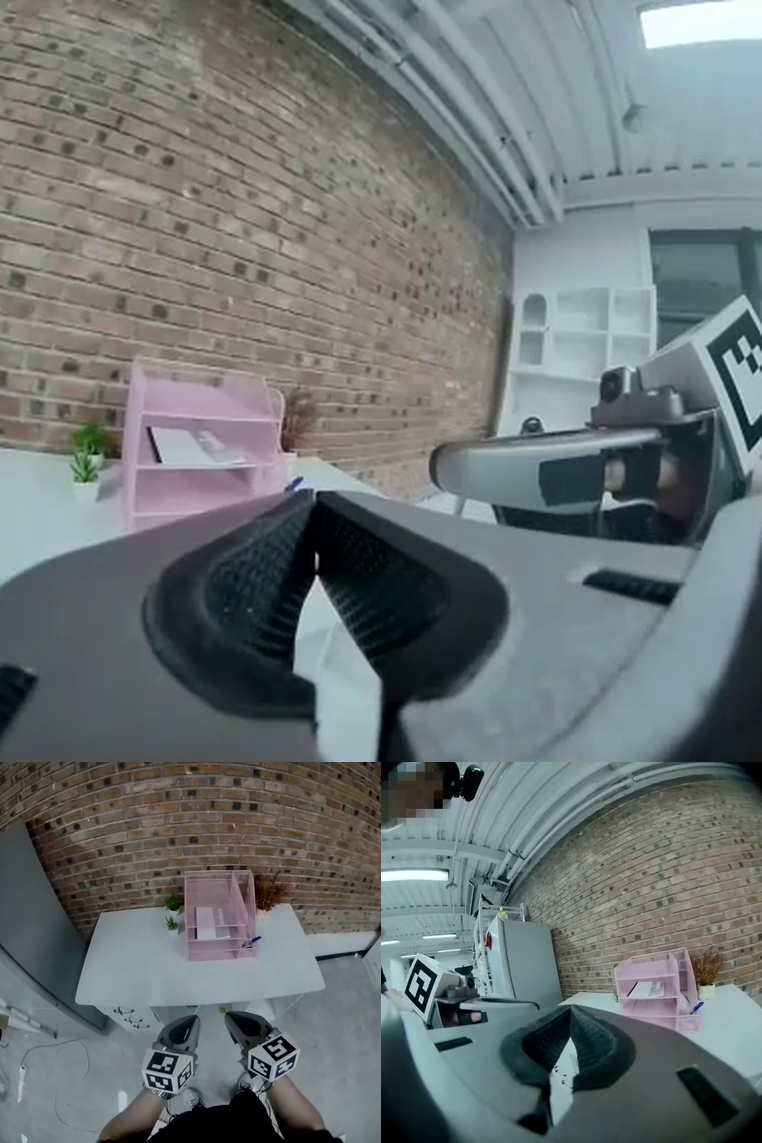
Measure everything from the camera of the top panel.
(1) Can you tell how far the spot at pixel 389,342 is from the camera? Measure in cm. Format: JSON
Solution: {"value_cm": 134.3}
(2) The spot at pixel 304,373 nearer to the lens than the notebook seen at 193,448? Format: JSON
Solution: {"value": false}
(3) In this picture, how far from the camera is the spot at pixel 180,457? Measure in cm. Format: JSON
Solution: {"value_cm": 39.0}
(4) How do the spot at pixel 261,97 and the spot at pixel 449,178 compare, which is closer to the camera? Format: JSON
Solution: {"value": "spot at pixel 261,97"}
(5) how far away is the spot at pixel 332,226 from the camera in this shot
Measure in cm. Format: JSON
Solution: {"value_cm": 99.0}
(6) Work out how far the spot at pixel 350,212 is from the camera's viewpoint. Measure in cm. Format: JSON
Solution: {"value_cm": 104.5}
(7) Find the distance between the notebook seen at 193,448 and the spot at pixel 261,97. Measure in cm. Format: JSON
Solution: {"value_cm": 107.4}
